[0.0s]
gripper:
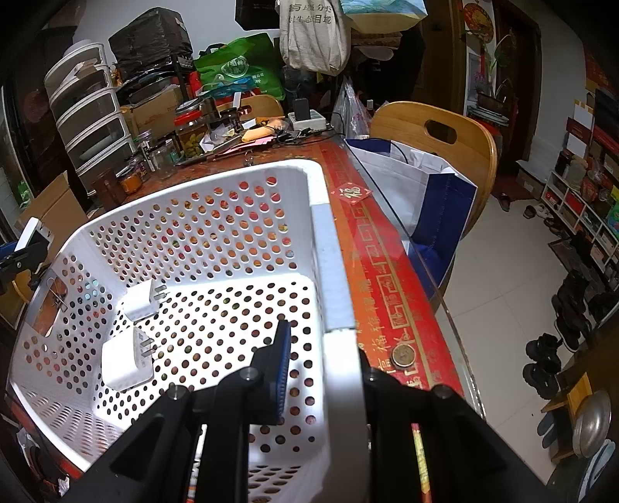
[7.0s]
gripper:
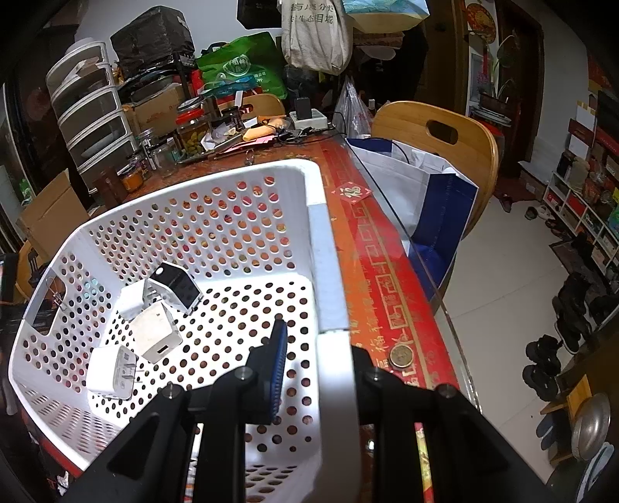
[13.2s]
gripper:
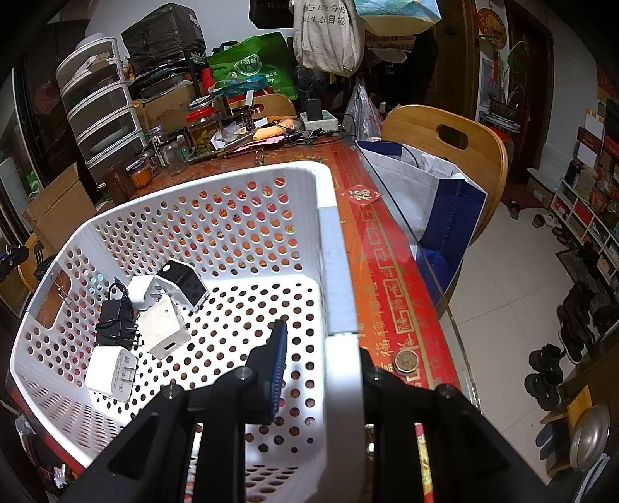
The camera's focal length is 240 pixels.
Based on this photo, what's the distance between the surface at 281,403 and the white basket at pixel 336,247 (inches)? 5.2 in
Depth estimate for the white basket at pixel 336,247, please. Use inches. 4.0 in
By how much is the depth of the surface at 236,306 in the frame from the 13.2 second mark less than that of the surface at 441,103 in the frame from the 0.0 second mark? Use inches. 46.7 in
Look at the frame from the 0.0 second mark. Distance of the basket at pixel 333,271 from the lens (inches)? 3.7 in
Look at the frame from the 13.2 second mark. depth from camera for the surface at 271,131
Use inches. 22.5 in
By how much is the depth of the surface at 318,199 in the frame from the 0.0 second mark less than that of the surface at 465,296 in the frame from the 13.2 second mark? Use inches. 35.2 in
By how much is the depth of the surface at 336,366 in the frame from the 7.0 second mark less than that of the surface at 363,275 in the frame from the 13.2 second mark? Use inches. 7.2 in
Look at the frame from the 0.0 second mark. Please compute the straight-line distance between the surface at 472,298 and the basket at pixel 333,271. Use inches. 48.9 in
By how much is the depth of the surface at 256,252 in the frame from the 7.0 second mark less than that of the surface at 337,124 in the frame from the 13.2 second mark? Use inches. 14.8 in
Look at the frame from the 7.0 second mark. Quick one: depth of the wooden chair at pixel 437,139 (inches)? 18.7 in
